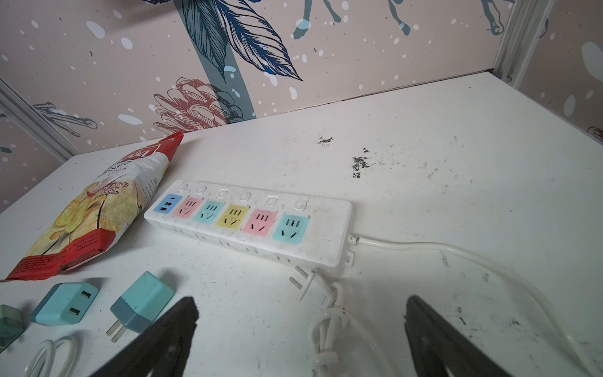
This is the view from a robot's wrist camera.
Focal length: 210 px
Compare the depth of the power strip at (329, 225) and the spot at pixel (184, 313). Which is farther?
power strip at (329, 225)
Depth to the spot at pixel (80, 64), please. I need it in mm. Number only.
520
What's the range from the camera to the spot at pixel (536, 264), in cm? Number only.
18.9
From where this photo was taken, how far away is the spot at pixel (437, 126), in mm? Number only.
348
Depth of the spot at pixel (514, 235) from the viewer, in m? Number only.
0.209
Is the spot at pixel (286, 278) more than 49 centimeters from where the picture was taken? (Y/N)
N
